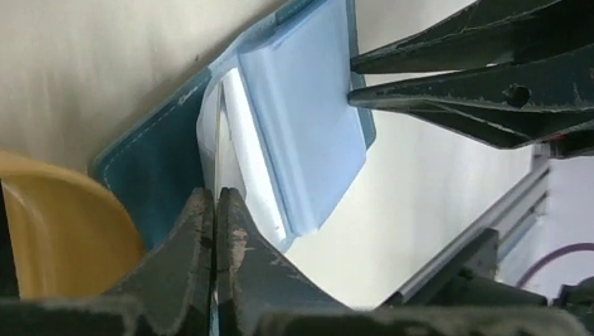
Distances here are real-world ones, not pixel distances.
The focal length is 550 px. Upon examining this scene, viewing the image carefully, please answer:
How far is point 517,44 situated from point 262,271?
0.187 metres

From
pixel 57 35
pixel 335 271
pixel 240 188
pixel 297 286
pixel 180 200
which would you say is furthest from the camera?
pixel 335 271

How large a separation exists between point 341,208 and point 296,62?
0.103 m

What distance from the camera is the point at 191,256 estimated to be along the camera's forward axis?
0.095 metres

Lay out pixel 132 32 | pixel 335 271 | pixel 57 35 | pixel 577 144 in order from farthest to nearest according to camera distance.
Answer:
pixel 335 271
pixel 577 144
pixel 132 32
pixel 57 35

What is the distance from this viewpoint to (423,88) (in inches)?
9.30

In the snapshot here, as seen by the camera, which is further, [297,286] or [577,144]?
[577,144]

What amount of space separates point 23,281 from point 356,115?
0.177m

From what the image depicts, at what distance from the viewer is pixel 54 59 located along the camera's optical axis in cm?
14.6

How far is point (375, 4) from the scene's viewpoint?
0.936ft

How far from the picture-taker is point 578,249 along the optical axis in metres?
0.691

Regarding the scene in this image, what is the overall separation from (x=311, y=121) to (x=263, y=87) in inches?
1.39

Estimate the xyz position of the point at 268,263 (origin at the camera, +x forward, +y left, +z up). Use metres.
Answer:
(0.094, 0.005, -0.016)

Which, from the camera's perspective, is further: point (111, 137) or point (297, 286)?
point (111, 137)

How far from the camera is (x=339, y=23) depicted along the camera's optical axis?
240 millimetres

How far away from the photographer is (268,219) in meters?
0.234

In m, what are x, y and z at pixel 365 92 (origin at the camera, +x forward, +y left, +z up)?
(0.253, -0.030, 0.035)

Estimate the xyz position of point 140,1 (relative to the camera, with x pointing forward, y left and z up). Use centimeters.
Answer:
(16.6, 5.0, 5.3)

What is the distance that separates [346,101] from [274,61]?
60mm

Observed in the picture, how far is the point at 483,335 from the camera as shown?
0.035 metres

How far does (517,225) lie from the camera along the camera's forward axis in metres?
0.596

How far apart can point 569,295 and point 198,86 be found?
338 mm

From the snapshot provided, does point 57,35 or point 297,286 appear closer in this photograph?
point 297,286
